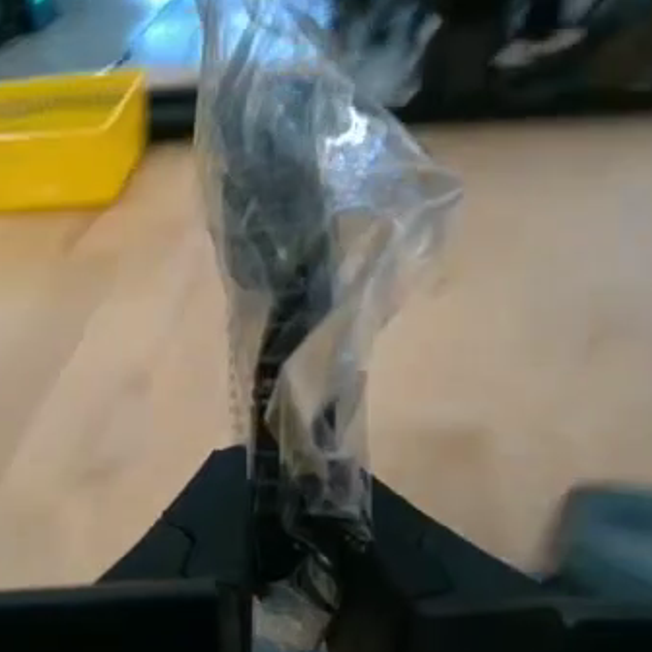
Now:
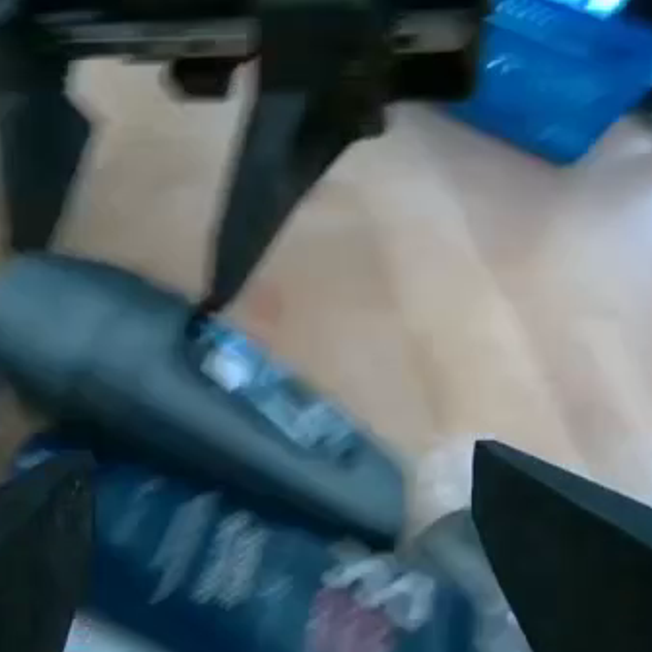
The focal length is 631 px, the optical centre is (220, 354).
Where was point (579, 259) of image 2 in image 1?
out of view
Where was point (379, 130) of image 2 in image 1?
out of view
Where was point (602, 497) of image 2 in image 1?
on the gripper
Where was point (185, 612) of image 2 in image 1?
moved
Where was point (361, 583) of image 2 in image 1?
out of view
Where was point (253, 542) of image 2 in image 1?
out of view
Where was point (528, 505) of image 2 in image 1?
on the gripper
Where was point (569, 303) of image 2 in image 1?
out of view
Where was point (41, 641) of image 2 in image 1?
on the gripper
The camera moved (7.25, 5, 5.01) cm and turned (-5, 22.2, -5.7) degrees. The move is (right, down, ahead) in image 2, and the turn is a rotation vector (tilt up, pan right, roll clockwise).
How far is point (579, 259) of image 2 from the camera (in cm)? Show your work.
Same point in image 1: out of view, so can't triangulate
Estimated depth ~ 28.1 cm
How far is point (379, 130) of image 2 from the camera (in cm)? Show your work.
Same point in image 1: out of view, so can't triangulate
Estimated depth ~ 18.2 cm
